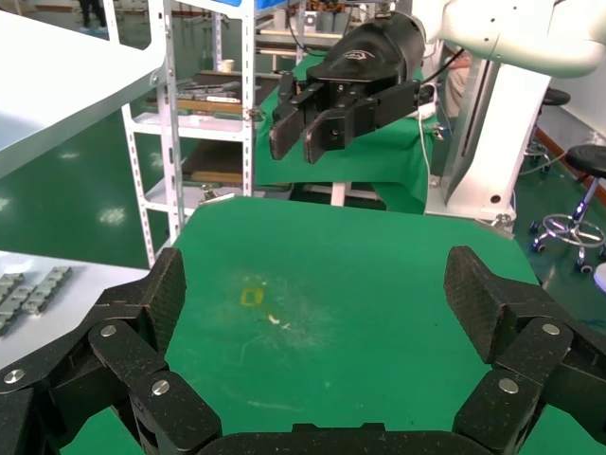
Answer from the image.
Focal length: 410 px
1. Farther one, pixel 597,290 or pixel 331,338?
Pixel 597,290
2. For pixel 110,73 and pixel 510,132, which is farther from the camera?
Pixel 510,132
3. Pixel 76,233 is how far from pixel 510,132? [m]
2.32 m
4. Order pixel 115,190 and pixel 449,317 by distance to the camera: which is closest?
Pixel 449,317
